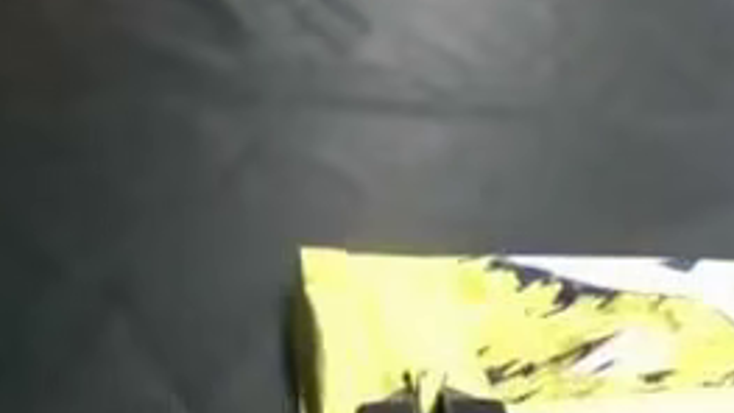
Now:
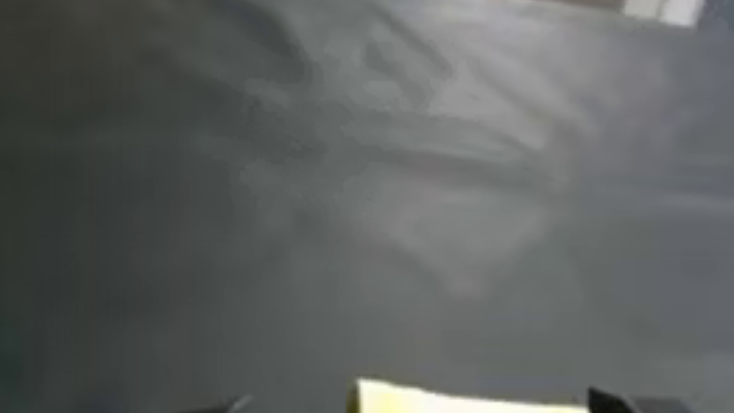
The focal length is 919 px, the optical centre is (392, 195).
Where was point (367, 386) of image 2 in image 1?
[307, 252]
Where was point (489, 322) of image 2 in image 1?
[405, 216]
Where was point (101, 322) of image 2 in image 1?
[109, 238]
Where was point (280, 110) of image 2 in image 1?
[228, 70]
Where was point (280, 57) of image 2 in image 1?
[224, 27]
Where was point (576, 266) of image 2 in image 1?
[473, 171]
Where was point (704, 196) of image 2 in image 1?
[579, 111]
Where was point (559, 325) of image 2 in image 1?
[459, 214]
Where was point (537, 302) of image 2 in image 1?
[442, 199]
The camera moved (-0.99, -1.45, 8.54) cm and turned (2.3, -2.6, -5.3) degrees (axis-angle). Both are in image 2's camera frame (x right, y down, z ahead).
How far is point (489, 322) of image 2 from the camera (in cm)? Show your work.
Match in image 1: (405, 216)
Lens distortion: small
With the camera's turn undone = (405, 216) rotated by (-2.3, 2.6, 5.3) degrees = (443, 256)
Shift in y = 256 - 322 = -66 px
Pixels from centre = 256 - 195 = 61 px
Depth = (focal length * move down - pixels from centre * move ahead) / shift = (919 * (-1.45) - 61 * 8.54) / (-66) = (-1332.55 - 520.94) / (-66) = -1853.49 / (-66) = 28.1 cm
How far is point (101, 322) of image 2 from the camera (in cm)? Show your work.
Match in image 1: (109, 238)
Lens distortion: small
With the camera's turn undone = (109, 238) rotated by (-2.3, 2.6, 5.3) degrees = (149, 250)
Shift in y = 250 - 322 = -72 px
Pixels from centre = 250 - 195 = 55 px
Depth = (focal length * move down - pixels from centre * move ahead) / shift = (919 * (-1.45) - 55 * 8.54) / (-72) = (-1332.55 - 469.7) / (-72) = -1802.25 / (-72) = 25.0 cm
